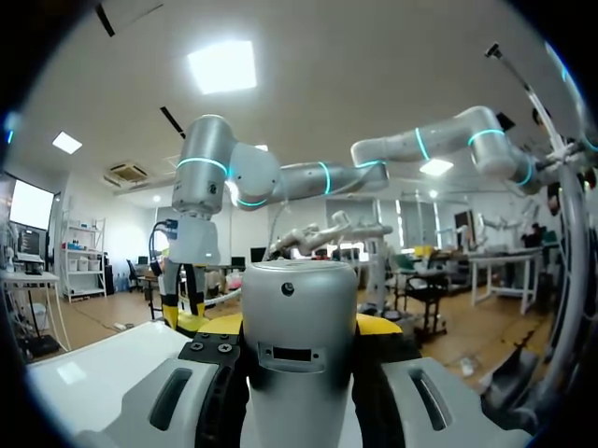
### What is the depth value of the spot at (452, 150)? (Unit: cm) Number only.
39.8

### Give the depth of the spot at (346, 254) relative to the camera. (Unit: cm) Number only.
506.8

### The spot at (311, 187) is how far from the camera? (Unit: cm) Number only.
48.7

### Check which of the spot at (195, 308) and the spot at (417, 193) is farther from the camera.
spot at (417, 193)

### I'm trying to tell which is farther from the camera, the spot at (240, 167) or the spot at (249, 250).
spot at (249, 250)

### How far is the spot at (346, 254) away from the spot at (195, 308)? (Unit: cm) Number only.
494.9

